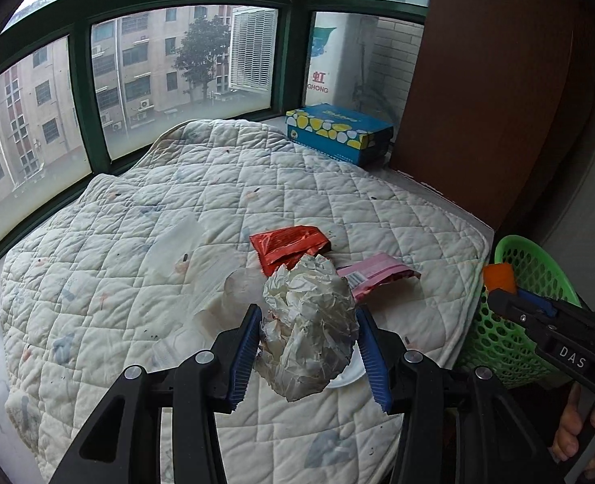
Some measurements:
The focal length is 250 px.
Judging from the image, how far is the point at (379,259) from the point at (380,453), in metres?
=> ~0.222 m
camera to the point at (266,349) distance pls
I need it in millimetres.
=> ~99 mm
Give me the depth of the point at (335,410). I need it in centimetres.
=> ~19.6 cm
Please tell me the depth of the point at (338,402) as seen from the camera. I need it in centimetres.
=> ~20.2 cm
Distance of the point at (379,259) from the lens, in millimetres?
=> ~293 mm
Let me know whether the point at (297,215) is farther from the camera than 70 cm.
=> no
